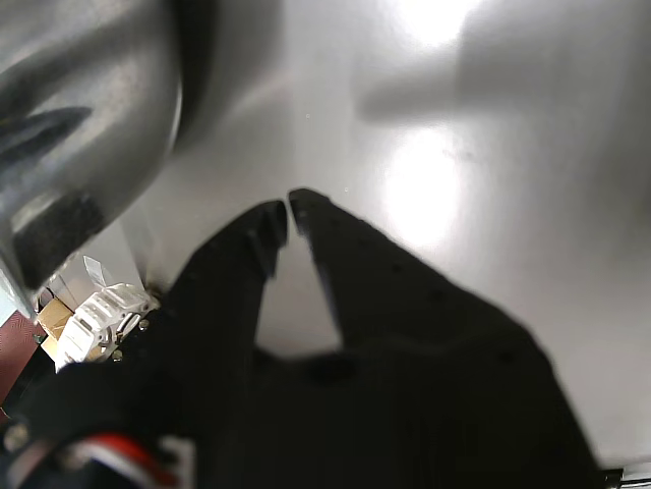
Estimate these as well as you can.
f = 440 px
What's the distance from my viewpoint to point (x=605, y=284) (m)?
0.116m.

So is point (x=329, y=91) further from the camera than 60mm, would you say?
Yes.

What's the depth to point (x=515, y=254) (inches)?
5.2in.

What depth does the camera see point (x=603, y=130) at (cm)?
9.0cm.

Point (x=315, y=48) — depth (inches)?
4.9in.

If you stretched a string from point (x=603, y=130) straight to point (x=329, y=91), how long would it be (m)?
0.085m.

